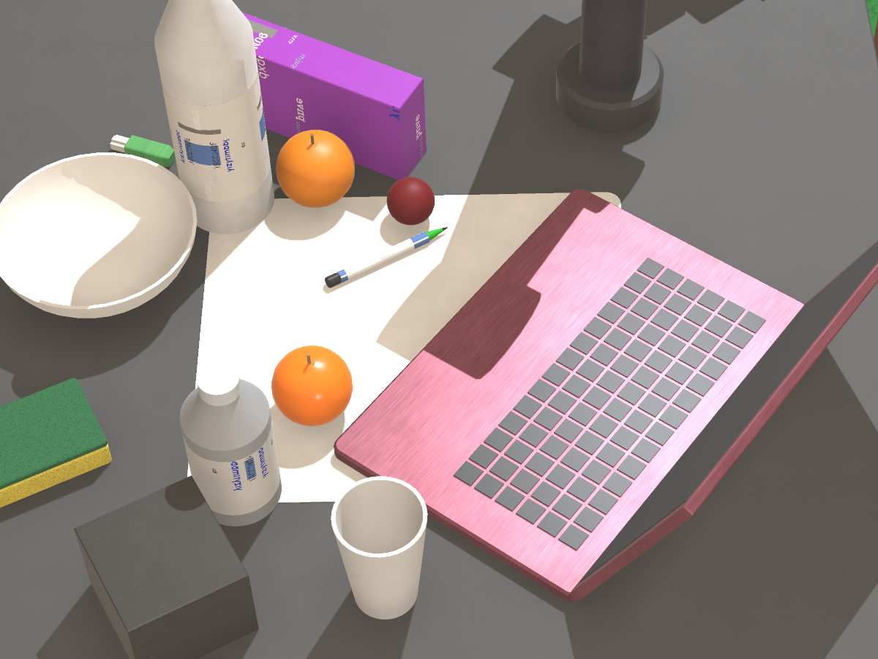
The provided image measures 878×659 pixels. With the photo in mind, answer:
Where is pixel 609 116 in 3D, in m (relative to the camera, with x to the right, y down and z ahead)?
(0.146, -0.182, 1.675)

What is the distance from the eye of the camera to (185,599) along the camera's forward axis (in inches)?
52.35

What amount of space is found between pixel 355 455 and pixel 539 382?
0.508 ft

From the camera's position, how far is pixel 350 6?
1.805 metres

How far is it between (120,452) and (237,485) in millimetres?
132

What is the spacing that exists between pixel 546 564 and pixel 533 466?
0.085 meters

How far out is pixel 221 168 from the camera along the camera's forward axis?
1.571m

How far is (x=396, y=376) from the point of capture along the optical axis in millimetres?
1522

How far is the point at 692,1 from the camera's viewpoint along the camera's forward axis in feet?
5.897

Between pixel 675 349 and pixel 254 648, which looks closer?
pixel 254 648

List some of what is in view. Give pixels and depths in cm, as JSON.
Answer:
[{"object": "plug", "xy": [144, 149], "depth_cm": 167.8}, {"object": "pen", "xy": [381, 258], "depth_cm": 160.1}]

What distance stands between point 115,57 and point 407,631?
2.137ft

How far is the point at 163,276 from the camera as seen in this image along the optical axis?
5.215 ft

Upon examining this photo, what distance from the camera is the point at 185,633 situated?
135.3 centimetres

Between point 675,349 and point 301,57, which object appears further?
point 301,57

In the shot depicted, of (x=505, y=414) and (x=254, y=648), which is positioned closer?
(x=254, y=648)

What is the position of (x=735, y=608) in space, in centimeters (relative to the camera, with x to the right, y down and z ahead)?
(21.2, 19.9, 140.0)

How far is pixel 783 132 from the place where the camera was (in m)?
1.692
